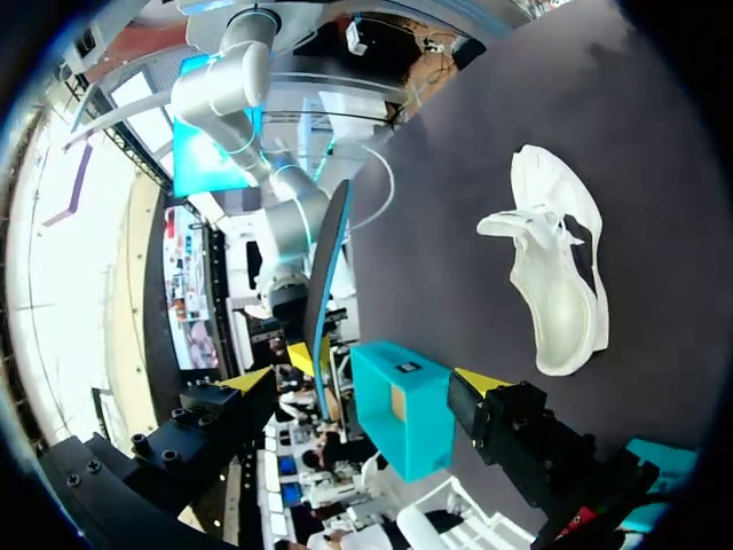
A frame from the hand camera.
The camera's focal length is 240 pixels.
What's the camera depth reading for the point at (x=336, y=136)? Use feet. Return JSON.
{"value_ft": 6.7}
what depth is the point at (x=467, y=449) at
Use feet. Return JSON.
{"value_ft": 1.4}
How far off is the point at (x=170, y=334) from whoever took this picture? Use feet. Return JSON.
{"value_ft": 16.4}
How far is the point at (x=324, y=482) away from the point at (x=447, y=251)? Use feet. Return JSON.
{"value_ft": 21.2}
